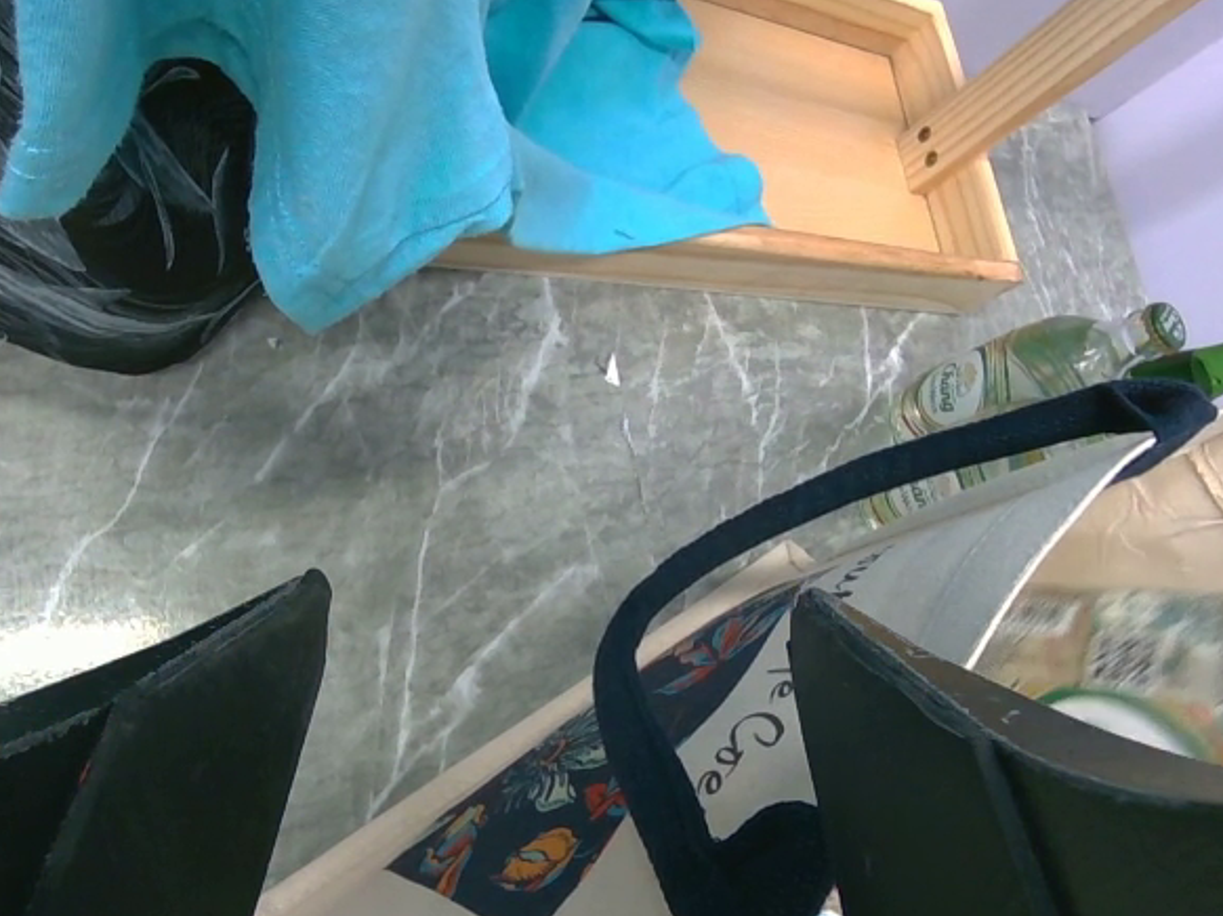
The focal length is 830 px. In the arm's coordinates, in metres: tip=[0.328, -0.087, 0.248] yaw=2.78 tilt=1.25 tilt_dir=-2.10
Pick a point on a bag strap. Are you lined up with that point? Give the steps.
Bag strap: at (747, 896)
Spot straight below the gripper: (321, 703)
Error right in the picture: about 0.033 m
Error up in the picture: about -0.048 m
Picture right, in the arm's axes = (cos(yaw), sin(yaw)) = (cos(2.78), sin(2.78)) = (-0.935, 0.354)
Picture up, in the arm's axes = (-sin(yaw), cos(yaw)) = (-0.354, -0.935)
Move = error right * picture right + error up * picture up = 0.033 * (-0.935, 0.354) + (-0.048) * (-0.354, -0.935) = (-0.014, 0.057) m
Target = tip + move = (0.328, -0.087) + (-0.014, 0.057) = (0.314, -0.030) m
Length of the move = sqrt((-0.014)^2 + 0.057^2) = 0.059 m
Lined up (within 0.02 m)? 0.059 >= 0.02, so no
